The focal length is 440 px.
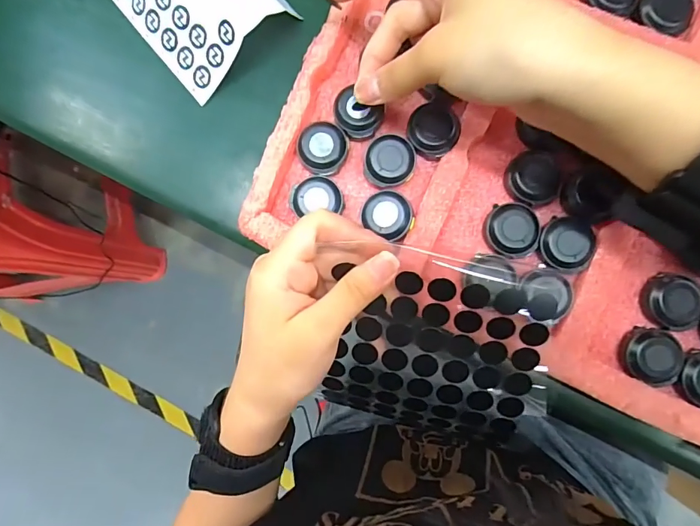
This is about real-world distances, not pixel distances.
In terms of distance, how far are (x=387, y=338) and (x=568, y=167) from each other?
0.455 ft

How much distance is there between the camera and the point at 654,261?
0.245 metres

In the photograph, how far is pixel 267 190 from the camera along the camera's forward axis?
0.824 ft

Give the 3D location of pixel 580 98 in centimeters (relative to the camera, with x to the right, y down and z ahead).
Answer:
(8.4, -6.0, 15.8)

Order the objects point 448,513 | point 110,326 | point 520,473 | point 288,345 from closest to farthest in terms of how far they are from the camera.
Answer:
point 288,345 < point 448,513 < point 520,473 < point 110,326

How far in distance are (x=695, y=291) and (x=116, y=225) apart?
971 millimetres

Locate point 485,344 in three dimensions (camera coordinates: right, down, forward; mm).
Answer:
(68, 41, 218)

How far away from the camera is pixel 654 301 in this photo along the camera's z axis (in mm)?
234

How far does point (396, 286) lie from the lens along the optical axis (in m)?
0.215

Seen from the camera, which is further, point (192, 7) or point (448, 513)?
point (192, 7)

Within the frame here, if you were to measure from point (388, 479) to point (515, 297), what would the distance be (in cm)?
16.1

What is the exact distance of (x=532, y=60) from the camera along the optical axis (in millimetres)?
160

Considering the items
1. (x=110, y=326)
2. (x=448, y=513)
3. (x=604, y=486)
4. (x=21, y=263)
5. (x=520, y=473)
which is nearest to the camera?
(x=448, y=513)

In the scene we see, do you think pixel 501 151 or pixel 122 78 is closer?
pixel 501 151

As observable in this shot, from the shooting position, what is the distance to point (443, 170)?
9.71 inches

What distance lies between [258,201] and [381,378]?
0.398 ft

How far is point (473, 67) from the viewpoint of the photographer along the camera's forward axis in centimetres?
17.1

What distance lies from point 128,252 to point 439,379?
90.3cm

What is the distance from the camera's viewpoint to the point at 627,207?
196 millimetres

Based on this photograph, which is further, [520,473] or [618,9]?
[520,473]

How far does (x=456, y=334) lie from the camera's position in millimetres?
219

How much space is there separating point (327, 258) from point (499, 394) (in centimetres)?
11.4

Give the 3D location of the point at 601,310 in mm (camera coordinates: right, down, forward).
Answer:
(138, 26, 239)
